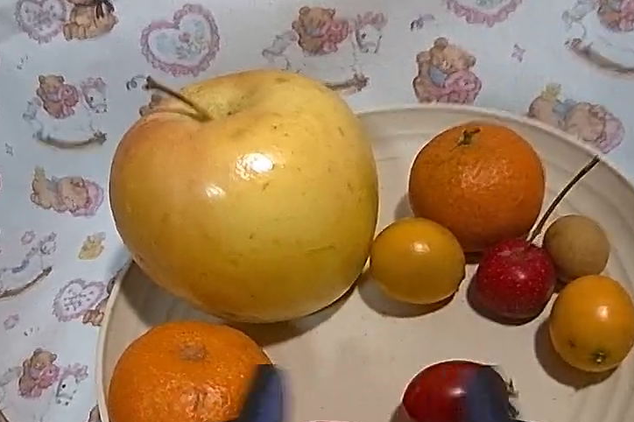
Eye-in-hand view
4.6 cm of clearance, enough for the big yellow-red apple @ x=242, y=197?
nope
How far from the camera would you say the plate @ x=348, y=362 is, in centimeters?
approximately 17.2 cm
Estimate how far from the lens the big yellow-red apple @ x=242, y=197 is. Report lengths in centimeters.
approximately 14.2 cm
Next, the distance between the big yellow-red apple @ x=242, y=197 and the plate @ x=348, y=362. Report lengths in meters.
approximately 0.066 m
